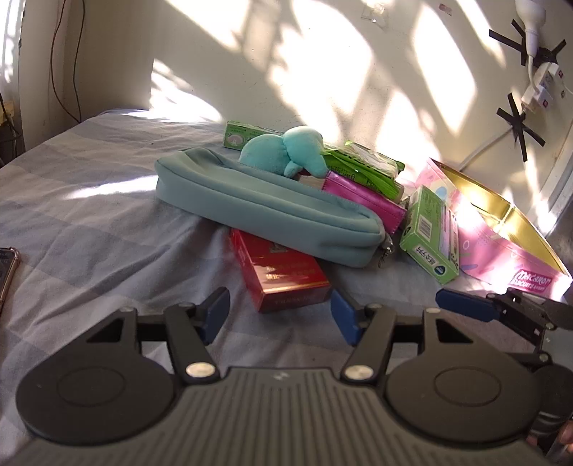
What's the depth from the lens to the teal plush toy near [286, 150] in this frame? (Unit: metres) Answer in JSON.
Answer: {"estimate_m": 0.306}
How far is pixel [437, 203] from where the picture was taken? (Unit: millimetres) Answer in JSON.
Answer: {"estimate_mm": 324}
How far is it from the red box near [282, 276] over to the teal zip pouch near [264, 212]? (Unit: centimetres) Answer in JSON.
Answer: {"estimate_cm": 5.1}
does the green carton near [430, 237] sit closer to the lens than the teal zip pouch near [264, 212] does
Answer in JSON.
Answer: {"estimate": false}
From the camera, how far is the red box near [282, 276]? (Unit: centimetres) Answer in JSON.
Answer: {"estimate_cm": 19.1}
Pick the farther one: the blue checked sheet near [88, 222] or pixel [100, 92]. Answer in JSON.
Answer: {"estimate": "pixel [100, 92]"}
